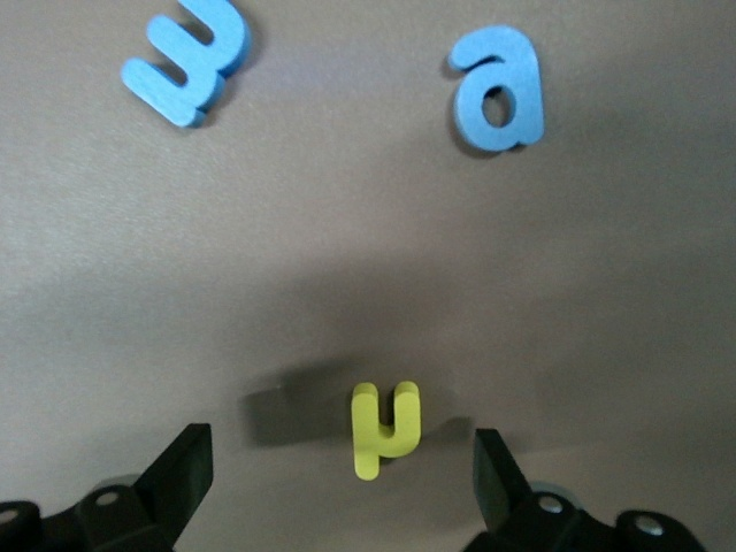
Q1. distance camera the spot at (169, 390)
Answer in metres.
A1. I'd say 0.16 metres.

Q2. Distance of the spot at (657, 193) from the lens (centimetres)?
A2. It's about 14 centimetres away.

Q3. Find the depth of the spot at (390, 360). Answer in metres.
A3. Roughly 0.15 metres.

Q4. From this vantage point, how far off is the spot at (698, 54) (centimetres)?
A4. The depth is 13 centimetres.

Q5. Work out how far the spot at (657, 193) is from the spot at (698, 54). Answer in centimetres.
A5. ~4 centimetres

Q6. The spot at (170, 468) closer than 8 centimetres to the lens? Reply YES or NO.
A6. NO

